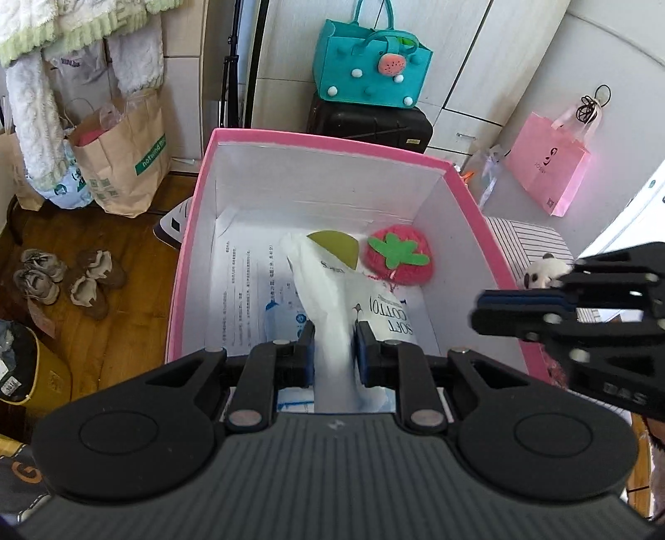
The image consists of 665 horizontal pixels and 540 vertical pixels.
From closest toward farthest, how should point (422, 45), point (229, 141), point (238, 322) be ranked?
point (229, 141)
point (238, 322)
point (422, 45)

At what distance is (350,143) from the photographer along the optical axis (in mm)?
234

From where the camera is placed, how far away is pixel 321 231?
0.275m

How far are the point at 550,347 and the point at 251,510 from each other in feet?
0.423

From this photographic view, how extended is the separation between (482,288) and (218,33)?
113.1 cm

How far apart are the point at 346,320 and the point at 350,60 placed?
0.742 meters

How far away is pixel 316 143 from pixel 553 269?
28.0cm

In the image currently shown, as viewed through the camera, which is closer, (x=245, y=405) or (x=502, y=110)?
(x=245, y=405)

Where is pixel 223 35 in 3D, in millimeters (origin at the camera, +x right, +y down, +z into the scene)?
(-401, -793, 857)

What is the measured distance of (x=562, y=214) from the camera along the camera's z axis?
0.847 m

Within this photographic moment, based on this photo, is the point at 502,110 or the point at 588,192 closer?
the point at 588,192

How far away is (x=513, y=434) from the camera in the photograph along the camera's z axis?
0.049 metres

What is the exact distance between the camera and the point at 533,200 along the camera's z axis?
986 millimetres

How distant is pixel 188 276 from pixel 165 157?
0.956 metres

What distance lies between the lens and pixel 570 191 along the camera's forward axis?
2.563 feet

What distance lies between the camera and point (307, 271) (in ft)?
0.476

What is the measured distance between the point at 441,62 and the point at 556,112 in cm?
48.0

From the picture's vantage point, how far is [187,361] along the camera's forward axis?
0.288 feet

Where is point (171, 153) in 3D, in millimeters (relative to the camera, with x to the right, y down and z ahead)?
(-659, -417, 1083)

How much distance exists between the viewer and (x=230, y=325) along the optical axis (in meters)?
0.231

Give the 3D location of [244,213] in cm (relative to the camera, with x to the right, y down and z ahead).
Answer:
(-8.4, -4.0, 27.7)

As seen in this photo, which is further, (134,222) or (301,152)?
(134,222)

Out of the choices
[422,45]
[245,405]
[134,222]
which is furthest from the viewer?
[134,222]
